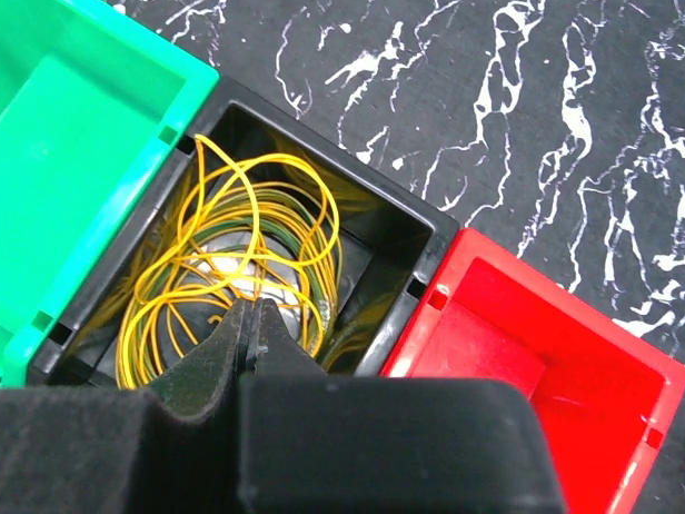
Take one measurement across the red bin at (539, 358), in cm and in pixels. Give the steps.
Actual size ≈ 12.2 cm
Edge pixels: (419, 304), (655, 458)
Apparent size = √((655 − 419)² + (458 − 304)²) = 282 px
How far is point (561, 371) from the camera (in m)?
0.27
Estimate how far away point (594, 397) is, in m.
0.24
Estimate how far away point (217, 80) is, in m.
0.20
